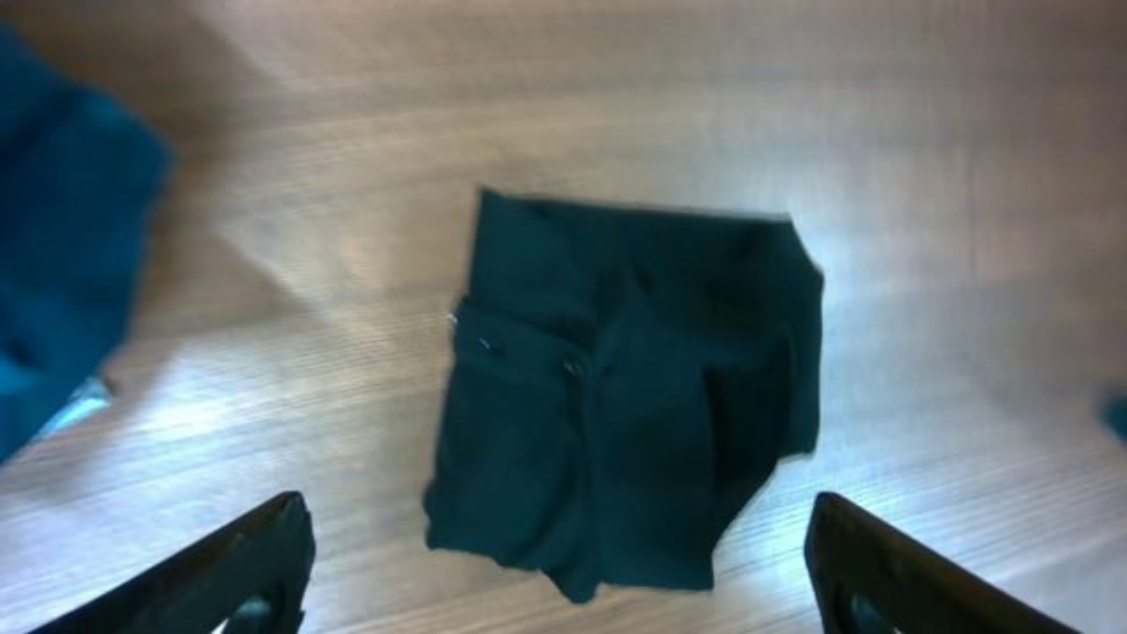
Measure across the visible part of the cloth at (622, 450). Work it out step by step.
True span ≈ 21.1 cm
Edge pixels: (609, 583), (646, 212)
Apparent span = √((646 − 609)² + (583 − 212)²) = 373 px
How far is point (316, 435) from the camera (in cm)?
30.1
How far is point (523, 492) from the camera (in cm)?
28.0
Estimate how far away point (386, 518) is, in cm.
31.2
